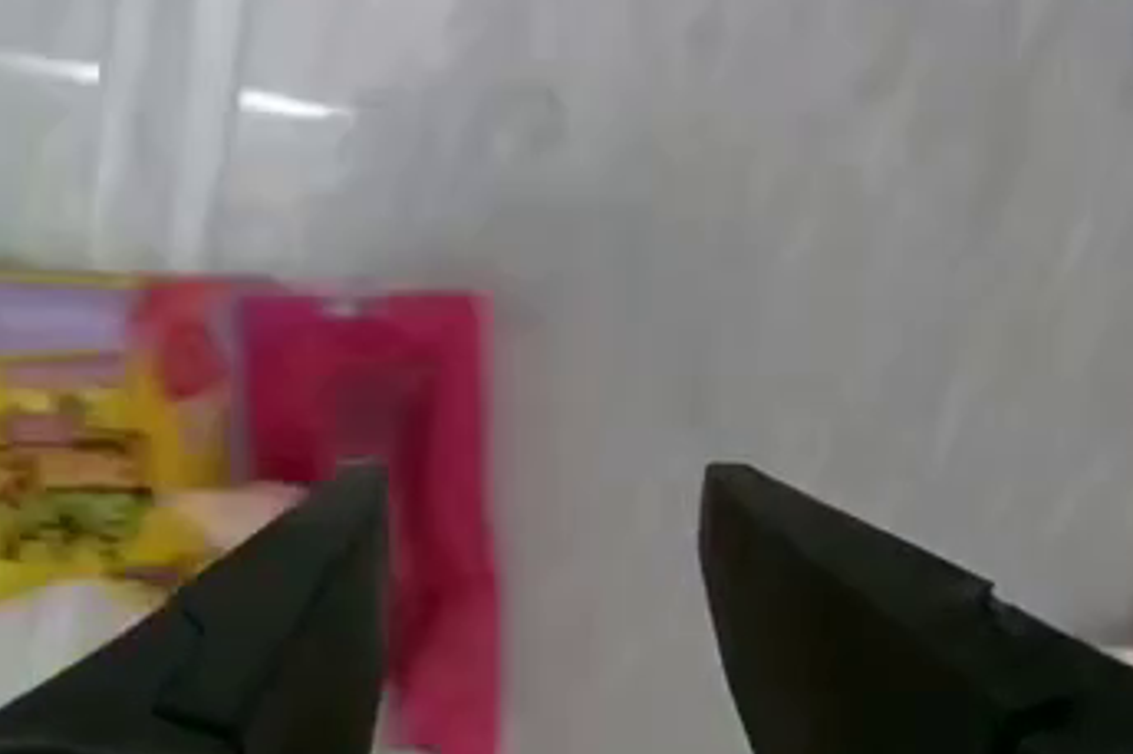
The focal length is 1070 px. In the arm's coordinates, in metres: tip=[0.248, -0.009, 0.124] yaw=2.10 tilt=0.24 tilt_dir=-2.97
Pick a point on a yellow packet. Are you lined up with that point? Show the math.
Yellow packet: pixel (64, 432)
Where the gripper would land: (450, 362)
Gap right in the picture: about -0.081 m
Gap up in the picture: about -0.012 m
Picture right, in the arm's axes = (cos(yaw), sin(yaw)) = (cos(2.10), sin(2.10)) = (-0.505, 0.863)
Picture up, in the arm's axes = (-sin(yaw), cos(yaw)) = (-0.863, -0.505)
Move = gap right * picture right + gap up * picture up = -0.081 * (-0.505, 0.863) + (-0.012) * (-0.863, -0.505) = (0.051, -0.064) m
New position = tip + move = (0.248, -0.009) + (0.051, -0.064) = (0.299, -0.073) m
Distance to move = sqrt(0.051^2 + (-0.064)^2) = 0.082 m
Lined up (within 0.02 m)? 0.082 >= 0.02, so no
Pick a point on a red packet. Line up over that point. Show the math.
Red packet: pixel (446, 446)
Where the gripper would land: (450, 362)
Gap right in the picture: about -0.002 m
Gap up in the picture: about -0.019 m
Picture right, in the arm's axes = (cos(yaw), sin(yaw)) = (cos(2.10), sin(2.10)) = (-0.505, 0.863)
Picture up, in the arm's axes = (-sin(yaw), cos(yaw)) = (-0.863, -0.505)
Move = gap right * picture right + gap up * picture up = -0.002 * (-0.505, 0.863) + (-0.019) * (-0.863, -0.505) = (0.017, 0.008) m
New position = tip + move = (0.248, -0.009) + (0.017, 0.008) = (0.265, -0.001) m
Distance to move = sqrt(0.017^2 + 0.008^2) = 0.019 m
Lined up before the move (within 0.02 m)? 0.019 < 0.02, so yes
